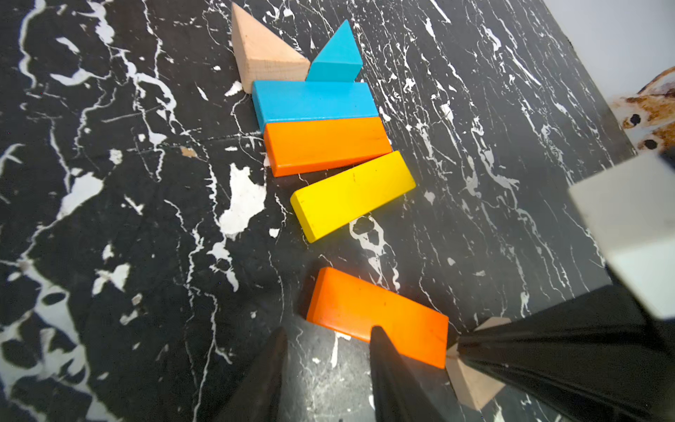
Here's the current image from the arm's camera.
Q1. Which is farther away in this picture, pixel <388, 276> or pixel <243, 260>?
(1) pixel <243, 260>
(2) pixel <388, 276>
A1. 2

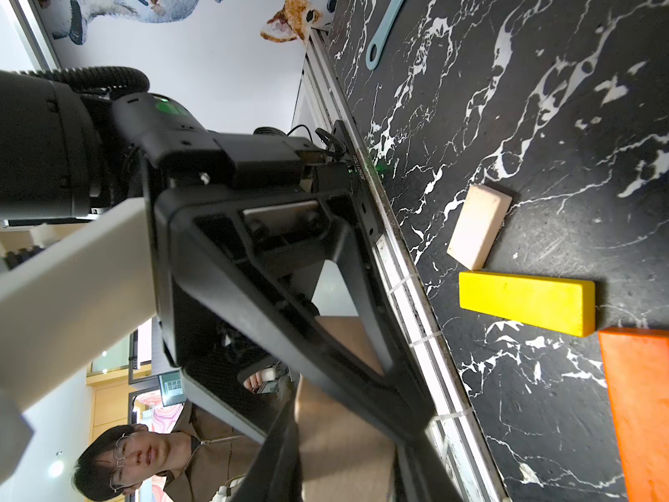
Q2. Which is farther away in this picture, pixel <432, 306> or pixel <580, 462>?
(1) pixel <432, 306>
(2) pixel <580, 462>
A2. 1

